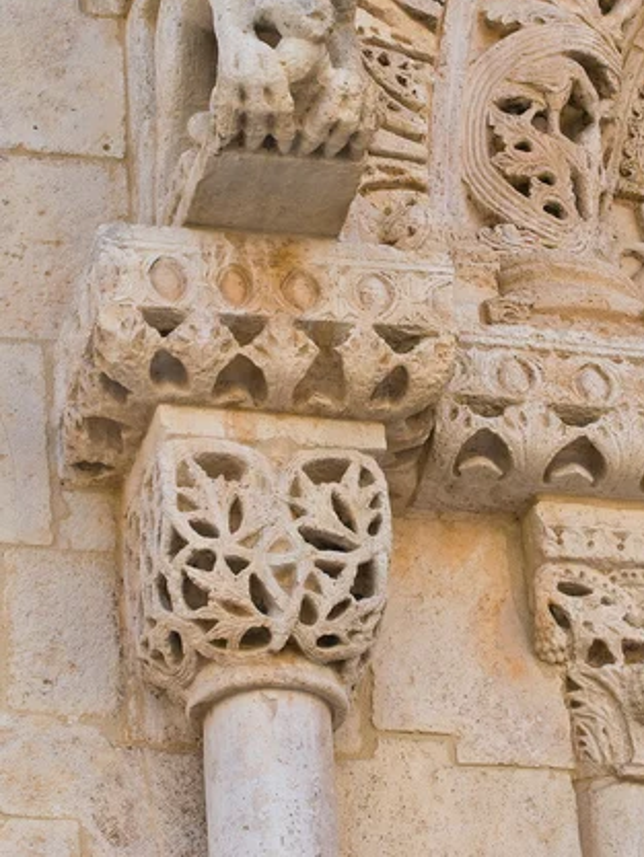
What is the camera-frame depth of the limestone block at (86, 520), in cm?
1047.0
